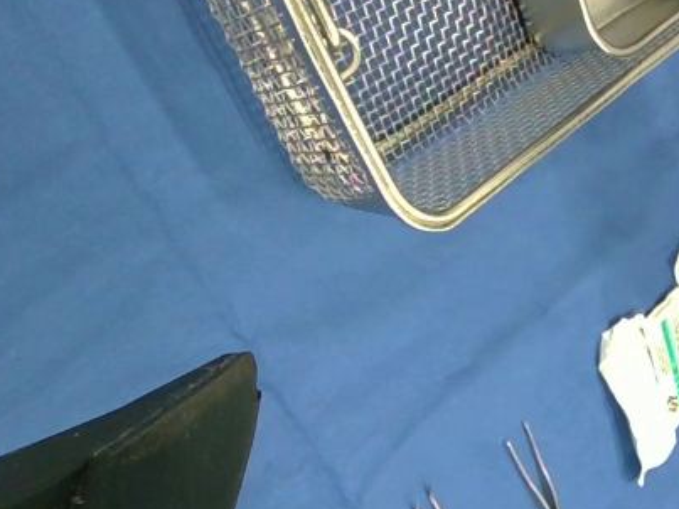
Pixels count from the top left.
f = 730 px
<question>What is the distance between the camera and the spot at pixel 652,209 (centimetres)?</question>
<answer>43.7</answer>
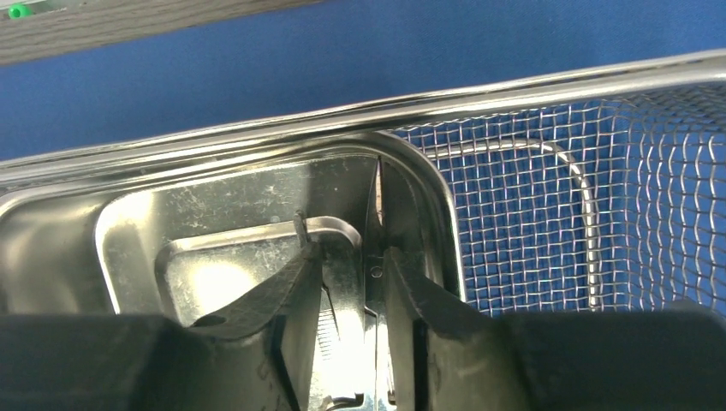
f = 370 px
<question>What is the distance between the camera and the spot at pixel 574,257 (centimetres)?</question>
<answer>14.9</answer>
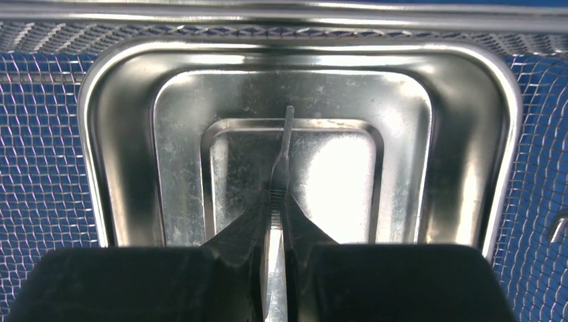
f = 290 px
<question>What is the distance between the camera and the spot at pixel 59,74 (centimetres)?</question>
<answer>14.0</answer>
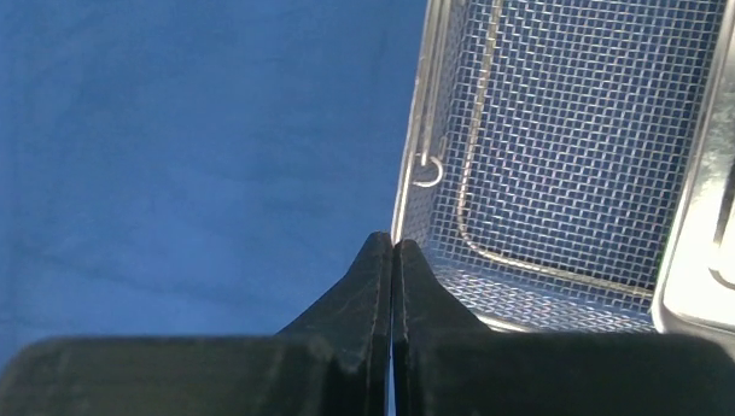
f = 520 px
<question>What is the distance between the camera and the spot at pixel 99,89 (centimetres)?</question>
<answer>41.8</answer>
